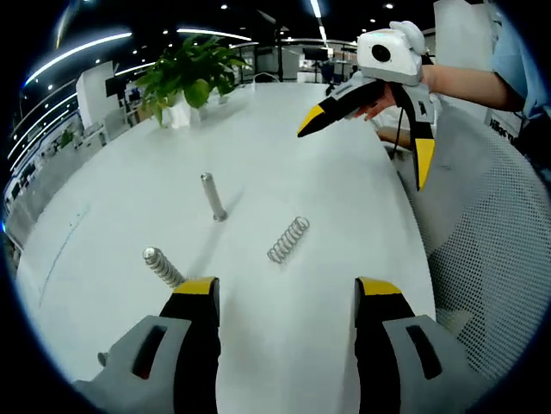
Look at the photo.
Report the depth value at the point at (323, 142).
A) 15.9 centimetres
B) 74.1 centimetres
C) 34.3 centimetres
C) 34.3 centimetres
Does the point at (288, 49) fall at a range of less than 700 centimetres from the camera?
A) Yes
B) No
A) Yes
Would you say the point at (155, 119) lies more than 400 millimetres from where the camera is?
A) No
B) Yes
B) Yes
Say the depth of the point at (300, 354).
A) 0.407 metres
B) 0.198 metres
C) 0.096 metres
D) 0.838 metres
C) 0.096 metres
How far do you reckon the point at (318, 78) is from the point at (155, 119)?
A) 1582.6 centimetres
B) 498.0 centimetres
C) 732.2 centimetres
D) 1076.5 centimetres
B) 498.0 centimetres
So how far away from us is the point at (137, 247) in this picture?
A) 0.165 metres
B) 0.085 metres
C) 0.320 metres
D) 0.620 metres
A) 0.165 metres
